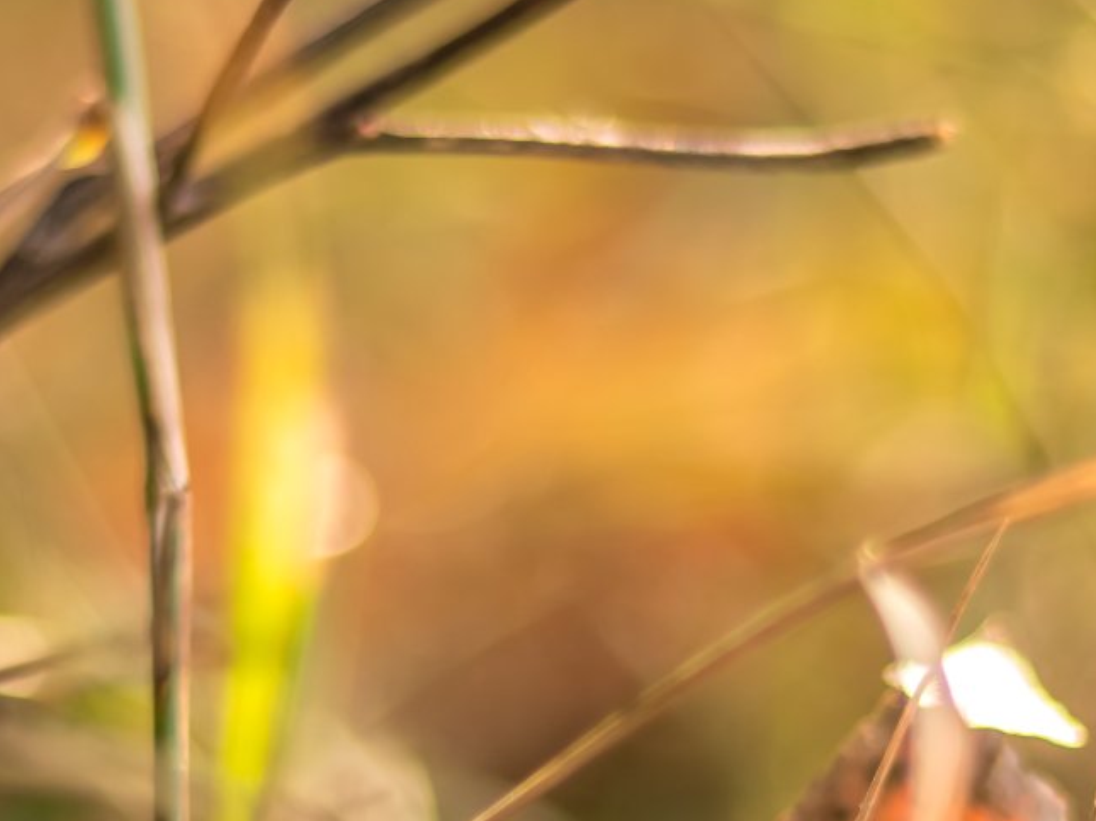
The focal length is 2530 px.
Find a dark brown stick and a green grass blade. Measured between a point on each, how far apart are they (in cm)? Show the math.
Dark brown stick: pixel (649, 141), depth ≈ 14.1 cm
Green grass blade: pixel (262, 595), depth ≈ 18.6 cm
Gap across the image ≈ 3.4 cm
Depth gap = 18.6 - 14.1 = 4.5 cm
Straight-line distance = sqrt(gap across the image^2 + depth gap^2) = sqrt(3.4^2 + 4.5^2) = 5.6 cm
